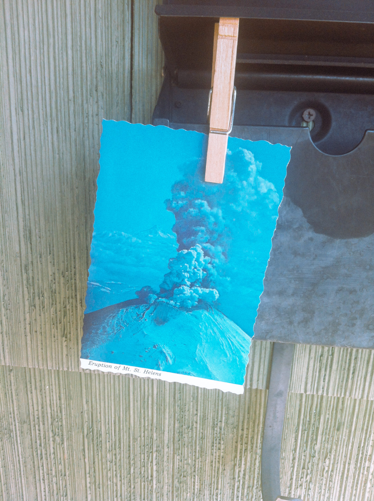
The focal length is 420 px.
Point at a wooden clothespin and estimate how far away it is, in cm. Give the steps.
Location: (222, 95)
Opposite edges: (214, 181), (227, 17)
Apparent span = √((227 - 214)² + (181 - 17)²) = 165 px
Actual span ≈ 8.2 cm
Distance = focal length · actual span / apparent span = 420 · 8.2 / 165 = 20.9 cm
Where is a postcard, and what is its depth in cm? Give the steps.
Location: (179, 254)
Opposite edges: (163, 378), (194, 132)
Apparent span = √((194 - 163)² + (378 - 132)²) = 248 px
Actual span ≈ 13.2 cm
Distance = focal length · actual span / apparent span = 420 · 13.2 / 248 = 22.4 cm
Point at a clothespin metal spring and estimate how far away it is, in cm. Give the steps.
Location: (231, 115)
Opposite edges: (221, 133), (234, 86)
Apparent span = √((234 - 221)² + (133 - 86)²) = 49 px
Actual span ≈ 2.5 cm
Distance = focal length · actual span / apparent span = 420 · 2.5 / 49 = 21.4 cm
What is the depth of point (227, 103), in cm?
20.7
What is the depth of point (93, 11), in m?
0.255
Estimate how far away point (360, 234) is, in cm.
22.0
